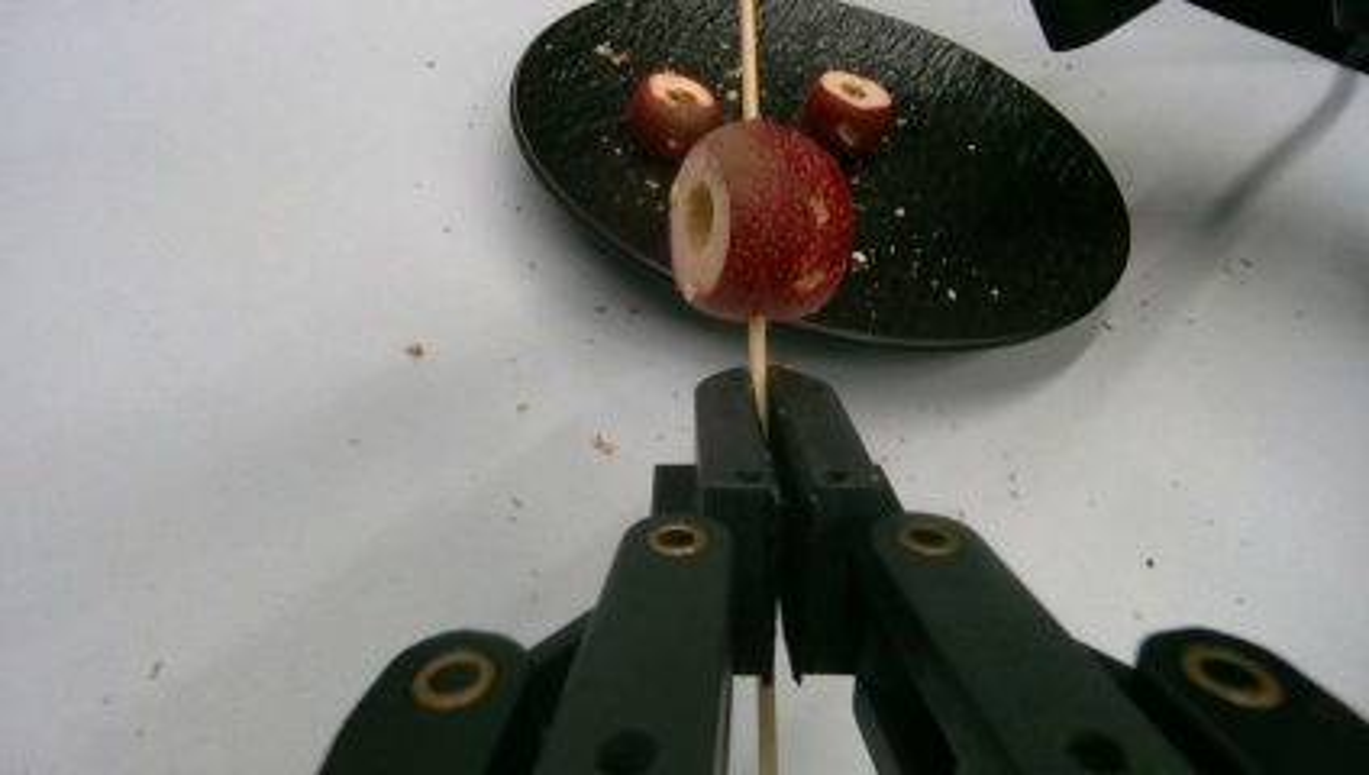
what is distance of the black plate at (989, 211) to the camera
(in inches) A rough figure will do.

The camera is 9 inches from the black plate at (989, 211).

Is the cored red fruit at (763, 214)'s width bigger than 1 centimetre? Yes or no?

yes

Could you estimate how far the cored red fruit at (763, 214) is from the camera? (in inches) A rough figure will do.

Maybe 3 inches.

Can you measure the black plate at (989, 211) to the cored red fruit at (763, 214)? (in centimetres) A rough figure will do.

Best guess: 19 centimetres.

